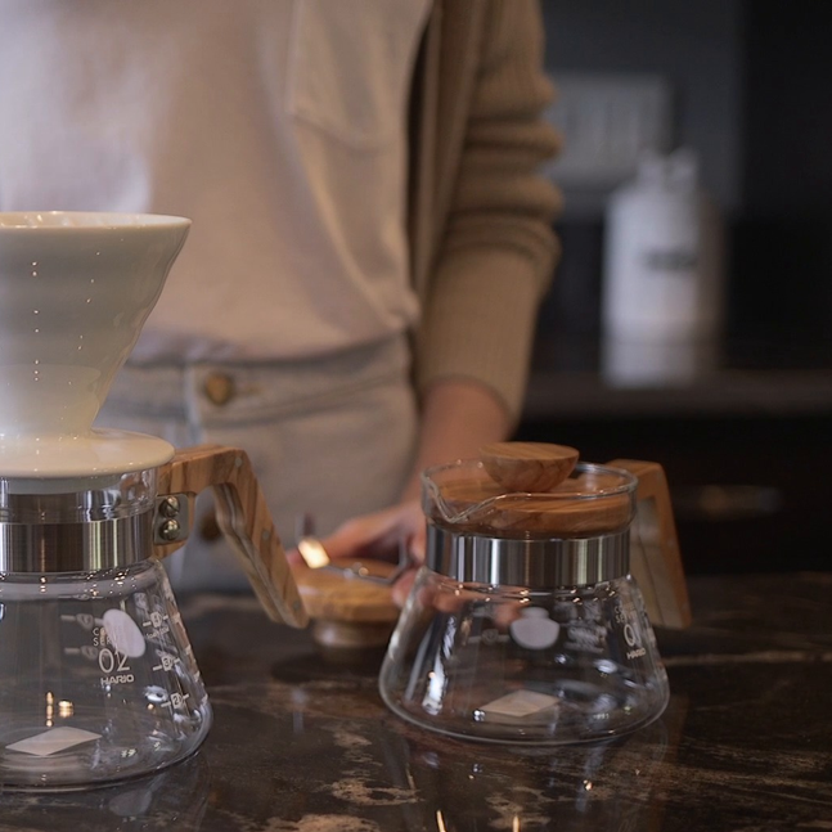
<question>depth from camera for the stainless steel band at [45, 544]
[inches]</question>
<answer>34.3</answer>
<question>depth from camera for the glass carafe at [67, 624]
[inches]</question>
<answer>34.9</answer>
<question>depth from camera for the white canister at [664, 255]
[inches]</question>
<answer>90.8</answer>
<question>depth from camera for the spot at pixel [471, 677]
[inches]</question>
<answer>36.8</answer>
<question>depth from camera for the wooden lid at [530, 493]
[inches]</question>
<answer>36.2</answer>
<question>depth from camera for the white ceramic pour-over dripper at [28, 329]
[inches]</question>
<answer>33.4</answer>
